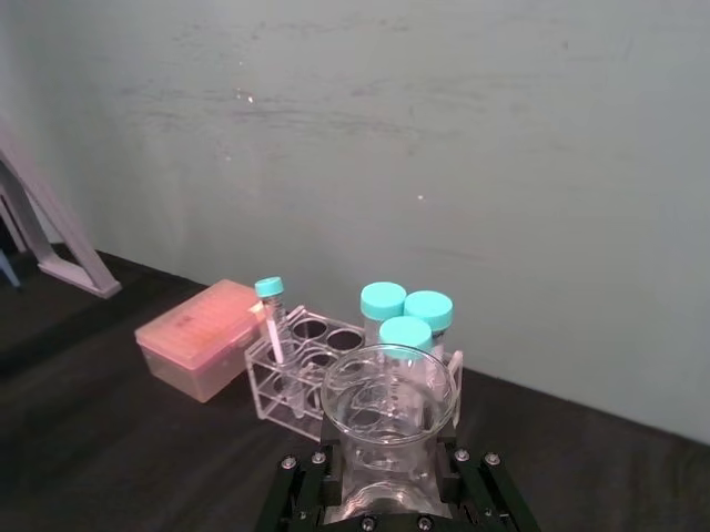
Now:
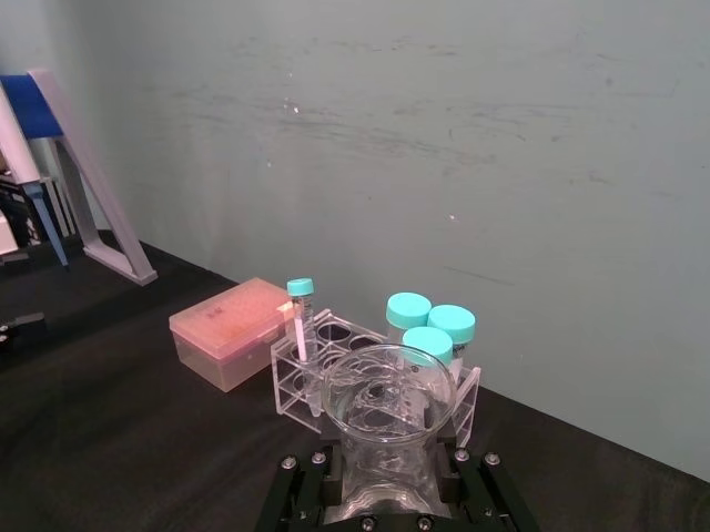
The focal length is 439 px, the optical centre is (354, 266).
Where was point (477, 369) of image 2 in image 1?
[459, 353]
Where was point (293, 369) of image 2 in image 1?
[270, 373]
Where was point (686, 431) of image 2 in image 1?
[662, 386]
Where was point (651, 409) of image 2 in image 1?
[629, 368]
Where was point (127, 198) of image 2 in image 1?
[83, 206]
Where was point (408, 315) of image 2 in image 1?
[383, 306]
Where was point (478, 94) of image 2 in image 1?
[436, 69]
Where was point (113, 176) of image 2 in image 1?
[66, 184]
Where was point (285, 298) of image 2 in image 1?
[256, 299]
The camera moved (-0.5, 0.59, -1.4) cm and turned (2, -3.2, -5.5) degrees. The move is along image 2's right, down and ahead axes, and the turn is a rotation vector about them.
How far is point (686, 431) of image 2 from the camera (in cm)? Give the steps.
Match in image 1: (662, 386)
Lens distortion: small
Without the rotation = (662, 386) rotated by (-2, 3.2, 5.5) degrees = (689, 440)
Shift in y = 440 - 431 = 9 px, too small to triangulate
Depth ≈ 59.5 cm
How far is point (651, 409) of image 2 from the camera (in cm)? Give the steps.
Match in image 1: (629, 368)
Lens distortion: small
Without the rotation = (629, 368) rotated by (-2, 3.2, 5.5) degrees = (655, 417)
Shift in y = 417 - 409 = 8 px, too small to triangulate
Depth ≈ 61.2 cm
